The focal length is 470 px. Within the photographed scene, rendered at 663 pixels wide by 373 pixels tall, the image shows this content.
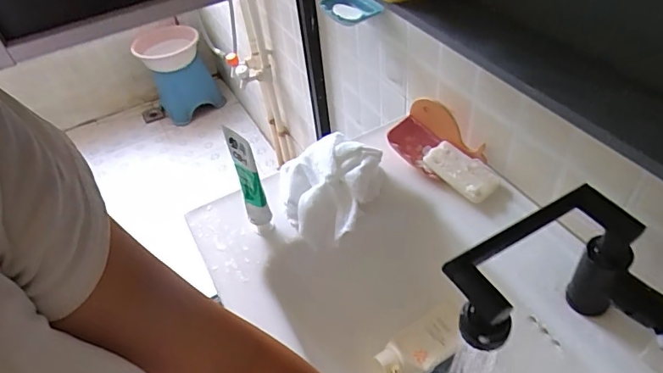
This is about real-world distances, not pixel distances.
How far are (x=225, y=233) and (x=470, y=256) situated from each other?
1.390 ft

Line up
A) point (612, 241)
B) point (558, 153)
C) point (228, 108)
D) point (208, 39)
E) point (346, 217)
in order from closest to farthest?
1. point (612, 241)
2. point (558, 153)
3. point (346, 217)
4. point (208, 39)
5. point (228, 108)

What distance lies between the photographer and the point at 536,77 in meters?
0.552

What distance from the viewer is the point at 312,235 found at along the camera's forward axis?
2.408 feet

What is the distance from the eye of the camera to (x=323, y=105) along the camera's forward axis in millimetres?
1418

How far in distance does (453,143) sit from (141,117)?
2.357 meters

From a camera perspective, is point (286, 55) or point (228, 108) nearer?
point (286, 55)

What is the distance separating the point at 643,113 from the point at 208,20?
2.155 meters

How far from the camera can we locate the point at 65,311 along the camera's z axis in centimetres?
21.4

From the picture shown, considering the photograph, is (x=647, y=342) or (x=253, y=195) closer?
(x=647, y=342)

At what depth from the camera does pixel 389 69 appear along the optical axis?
962 mm

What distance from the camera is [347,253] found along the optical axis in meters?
0.729

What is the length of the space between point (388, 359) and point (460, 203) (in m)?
0.261

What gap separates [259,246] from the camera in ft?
2.403

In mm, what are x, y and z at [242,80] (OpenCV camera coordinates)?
(-321, -382, 1697)

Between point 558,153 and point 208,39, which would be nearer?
point 558,153

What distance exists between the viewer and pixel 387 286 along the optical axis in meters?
0.712

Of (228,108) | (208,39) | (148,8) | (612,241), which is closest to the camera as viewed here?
(148,8)

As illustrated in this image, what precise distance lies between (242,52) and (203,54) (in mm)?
929

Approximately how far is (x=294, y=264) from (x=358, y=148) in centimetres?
21.4

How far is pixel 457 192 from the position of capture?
748 mm

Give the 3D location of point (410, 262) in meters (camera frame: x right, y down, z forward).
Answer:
(0.120, 0.115, 0.715)

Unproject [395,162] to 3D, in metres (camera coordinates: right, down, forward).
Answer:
(0.108, -0.041, 0.800)
